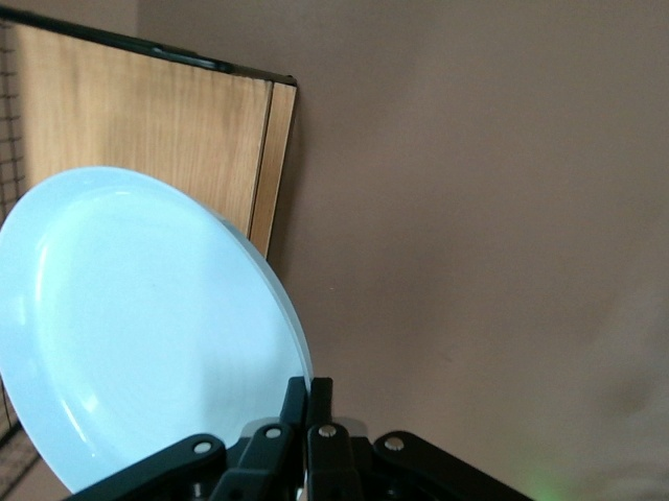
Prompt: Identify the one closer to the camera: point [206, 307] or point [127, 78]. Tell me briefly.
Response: Should be point [206, 307].

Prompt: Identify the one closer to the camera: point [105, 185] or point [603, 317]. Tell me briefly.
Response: Should be point [105, 185].

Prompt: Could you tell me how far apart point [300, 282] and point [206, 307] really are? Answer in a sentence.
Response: The distance is about 0.304 metres.

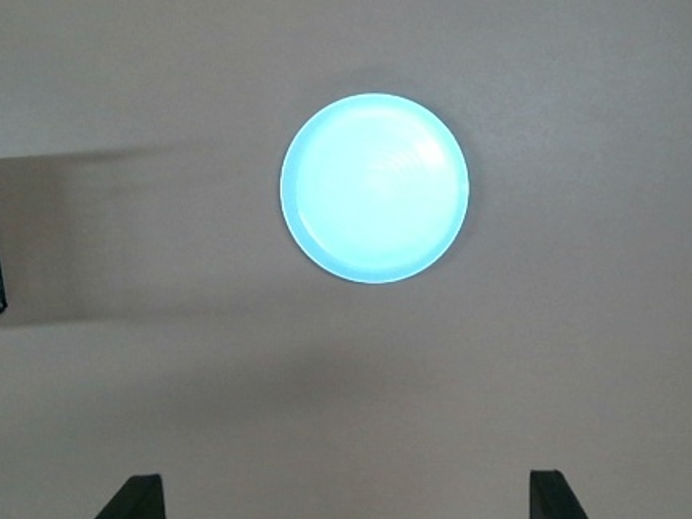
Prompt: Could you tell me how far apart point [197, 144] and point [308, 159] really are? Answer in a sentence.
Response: The distance is about 0.113 metres.

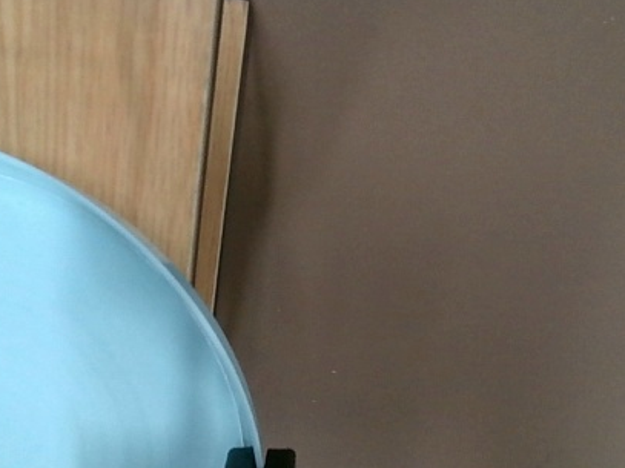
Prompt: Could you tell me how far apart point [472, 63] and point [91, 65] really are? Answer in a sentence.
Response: The distance is about 0.225 metres.

